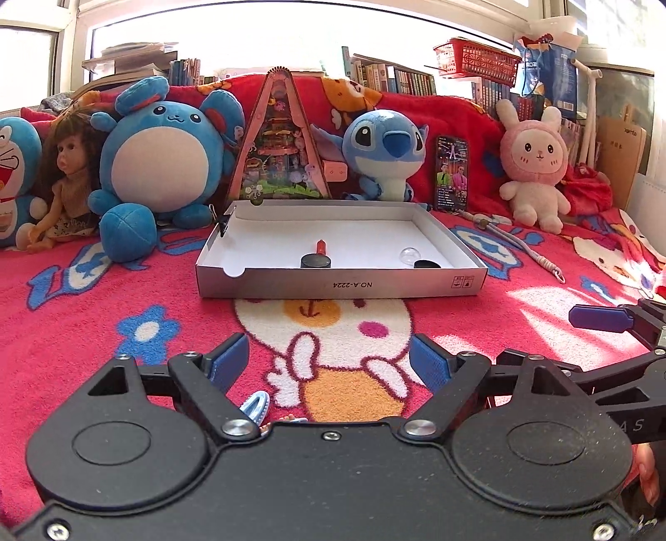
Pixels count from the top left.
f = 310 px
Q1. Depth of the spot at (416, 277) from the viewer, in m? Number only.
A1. 0.300

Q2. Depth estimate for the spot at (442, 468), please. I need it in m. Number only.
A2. 0.046

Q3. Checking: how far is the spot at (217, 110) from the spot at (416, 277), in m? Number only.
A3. 0.387

